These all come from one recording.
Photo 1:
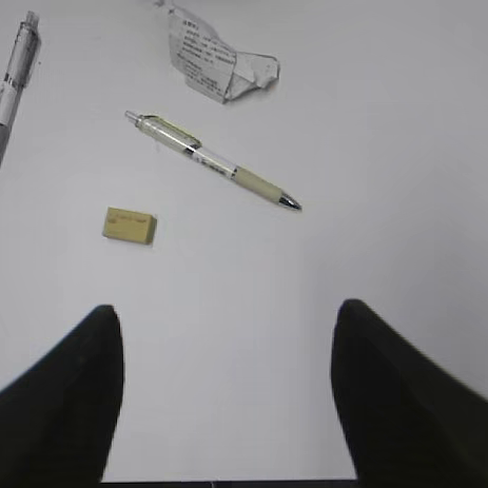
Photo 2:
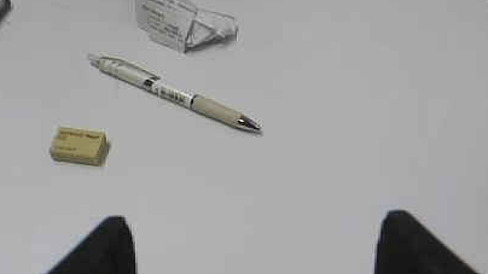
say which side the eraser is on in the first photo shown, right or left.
left

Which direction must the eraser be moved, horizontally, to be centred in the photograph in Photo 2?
right

